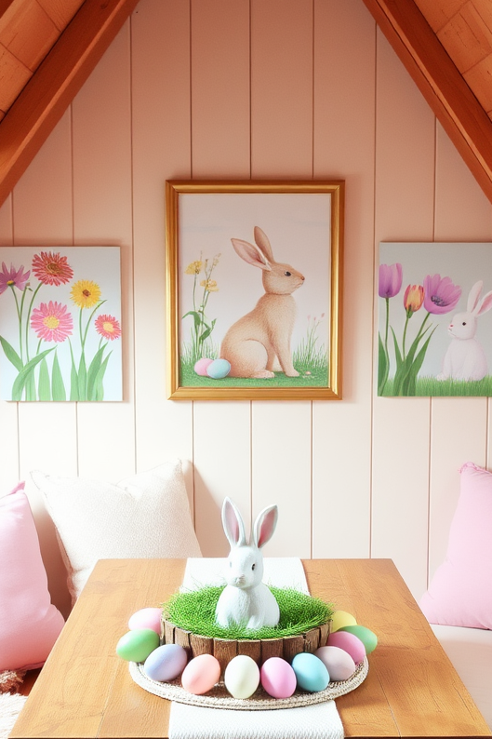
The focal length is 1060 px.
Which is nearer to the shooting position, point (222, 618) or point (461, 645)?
point (222, 618)

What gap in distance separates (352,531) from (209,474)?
0.48m

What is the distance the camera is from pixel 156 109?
3217 mm

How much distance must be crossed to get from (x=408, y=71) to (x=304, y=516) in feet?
4.51

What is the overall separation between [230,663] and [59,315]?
167cm

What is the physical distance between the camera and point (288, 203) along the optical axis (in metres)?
3.22

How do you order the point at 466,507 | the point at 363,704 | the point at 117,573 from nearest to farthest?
the point at 363,704 < the point at 117,573 < the point at 466,507

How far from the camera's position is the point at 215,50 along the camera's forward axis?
321 centimetres

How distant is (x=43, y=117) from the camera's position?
9.34 ft

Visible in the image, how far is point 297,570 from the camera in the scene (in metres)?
2.56

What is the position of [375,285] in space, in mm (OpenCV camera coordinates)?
(394, -254, 3247)

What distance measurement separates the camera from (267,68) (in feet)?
10.6

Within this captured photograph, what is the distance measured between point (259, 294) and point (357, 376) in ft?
1.29

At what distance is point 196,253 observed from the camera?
322 cm

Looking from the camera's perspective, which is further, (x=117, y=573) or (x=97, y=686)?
(x=117, y=573)

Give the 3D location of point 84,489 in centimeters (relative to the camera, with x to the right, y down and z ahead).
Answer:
(-48, 35, 310)

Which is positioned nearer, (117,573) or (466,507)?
(117,573)

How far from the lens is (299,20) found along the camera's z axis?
321 centimetres

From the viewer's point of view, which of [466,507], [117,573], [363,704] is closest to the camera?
[363,704]

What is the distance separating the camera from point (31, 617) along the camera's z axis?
9.04ft

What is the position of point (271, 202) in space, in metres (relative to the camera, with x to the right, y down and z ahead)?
(0.07, -0.50, 3.21)

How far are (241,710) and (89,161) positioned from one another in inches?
77.3

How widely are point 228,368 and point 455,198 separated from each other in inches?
33.7
